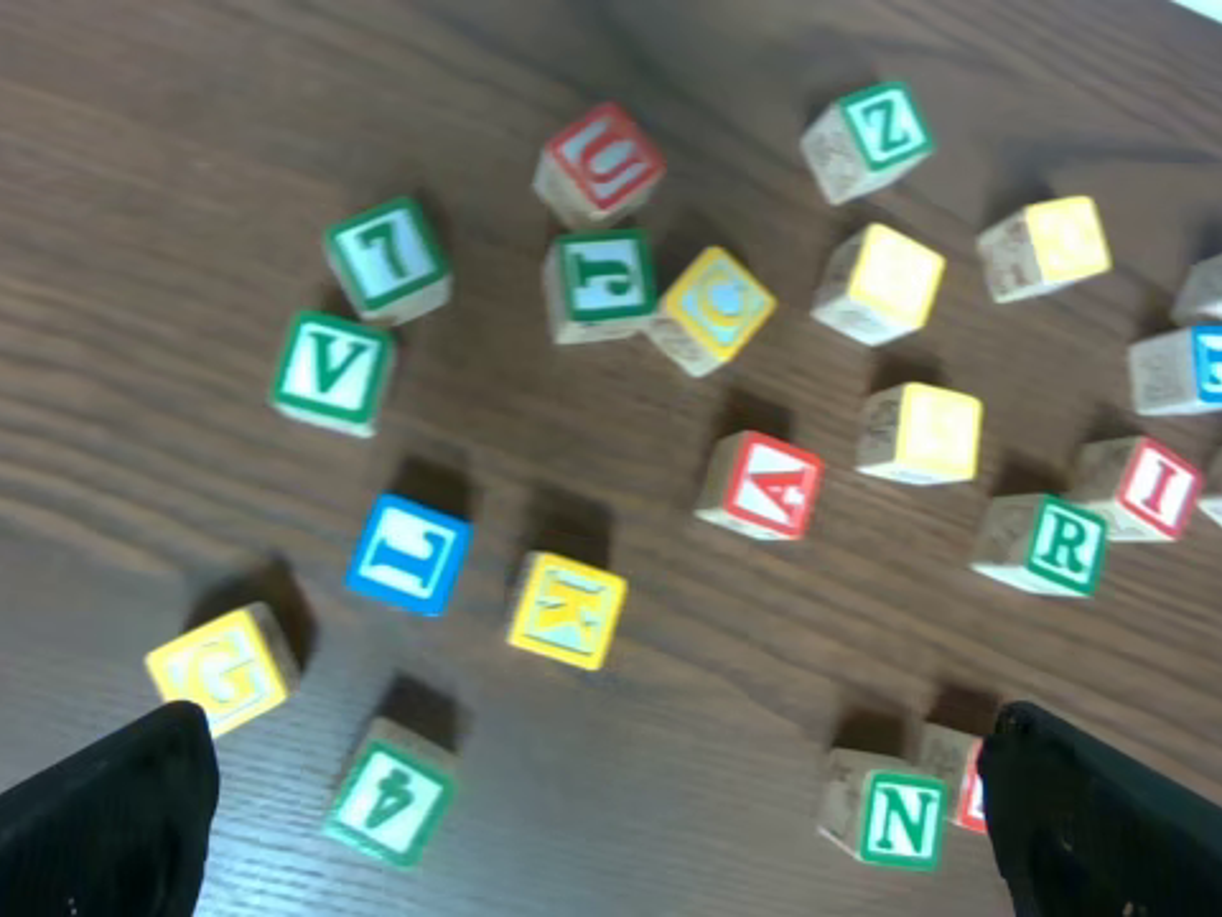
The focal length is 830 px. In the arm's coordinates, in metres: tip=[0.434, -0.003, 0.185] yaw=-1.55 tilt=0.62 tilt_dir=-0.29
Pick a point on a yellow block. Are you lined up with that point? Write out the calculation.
Yellow block: pixel (566, 615)
Going straight down, the gripper lands at: (464, 627)
Error right in the image ≈ 0.029 m
Error up in the image ≈ 0.006 m
Image right, in the arm's axes = (cos(yaw), sin(yaw)) = (cos(-1.55), sin(-1.55)) = (0.021, -1.000)
Image up, in the arm's axes = (-sin(yaw), cos(yaw)) = (1.000, 0.021)
Move = error right * image right + error up * image up = 0.029 * (0.021, -1.000) + 0.006 * (1.000, 0.021) = (0.007, -0.029) m
New position = tip + move = (0.434, -0.003) + (0.007, -0.029) = (0.441, -0.032) m
Length of the move = sqrt(0.007^2 + (-0.029)^2) = 0.030 m
Lined up (within 0.02 m)? 0.030 >= 0.02, so no
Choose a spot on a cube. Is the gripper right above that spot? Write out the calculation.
Cube: pixel (866, 141)
Going straight down, the gripper lands at: (464, 627)
Error right in the image ≈ 0.135 m
Error up in the image ≈ 0.173 m
Image right, in the arm's axes = (cos(yaw), sin(yaw)) = (cos(-1.55), sin(-1.55)) = (0.021, -1.000)
Image up, in the arm's axes = (-sin(yaw), cos(yaw)) = (1.000, 0.021)
Move = error right * image right + error up * image up = 0.135 * (0.021, -1.000) + 0.173 * (1.000, 0.021) = (0.176, -0.131) m
New position = tip + move = (0.434, -0.003) + (0.176, -0.131) = (0.610, -0.134) m
Length of the move = sqrt(0.176^2 + (-0.131)^2) = 0.219 m
Lined up (within 0.02 m)? 0.219 >= 0.02, so no
